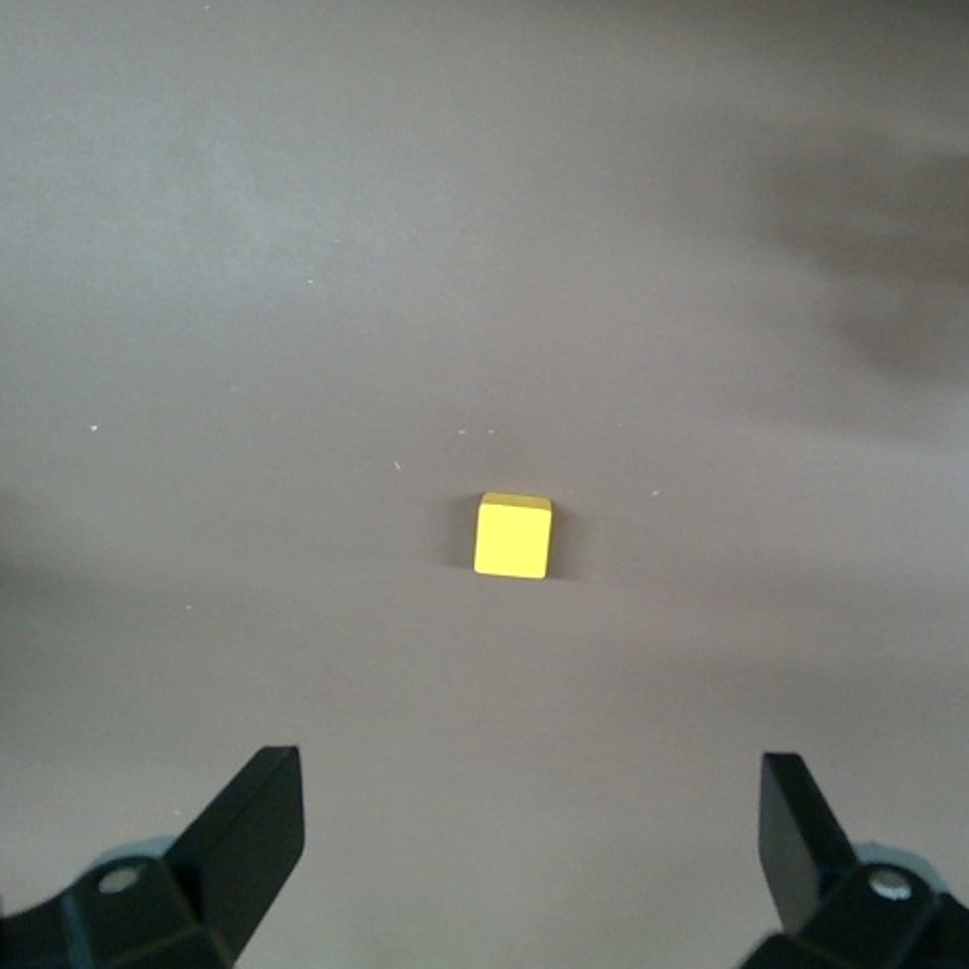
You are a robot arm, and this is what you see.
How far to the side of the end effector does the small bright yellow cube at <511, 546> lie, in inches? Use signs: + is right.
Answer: -1.6
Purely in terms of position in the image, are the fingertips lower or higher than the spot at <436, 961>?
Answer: higher
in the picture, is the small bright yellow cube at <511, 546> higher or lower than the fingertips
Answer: higher
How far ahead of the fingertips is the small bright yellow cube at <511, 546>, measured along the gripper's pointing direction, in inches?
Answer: 15.2
